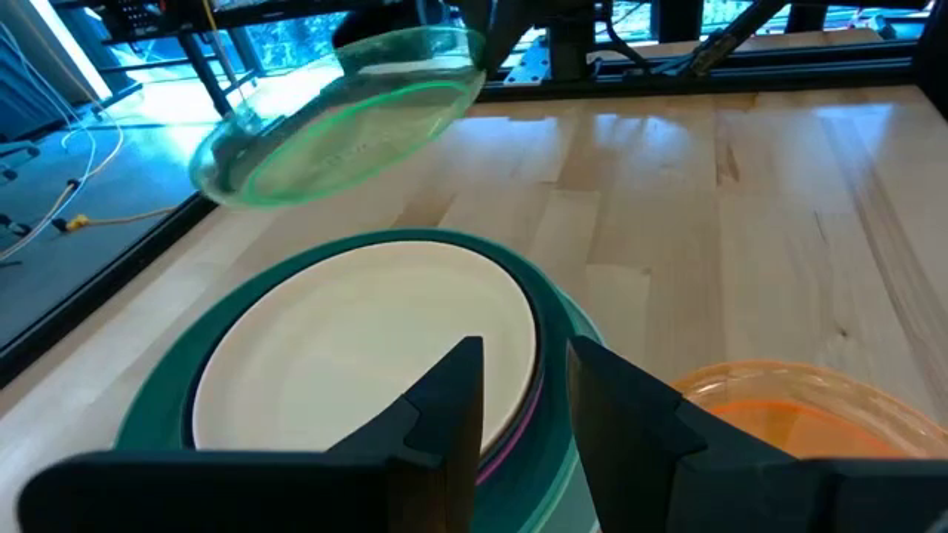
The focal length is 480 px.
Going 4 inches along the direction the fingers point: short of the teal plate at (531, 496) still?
nope
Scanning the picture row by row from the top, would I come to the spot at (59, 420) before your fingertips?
Nope.
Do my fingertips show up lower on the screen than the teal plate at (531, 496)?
Nope.
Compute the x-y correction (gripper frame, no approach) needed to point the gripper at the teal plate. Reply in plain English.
The horizontal and vertical correction to target the teal plate is 0.4 inches right and 3.8 inches down.
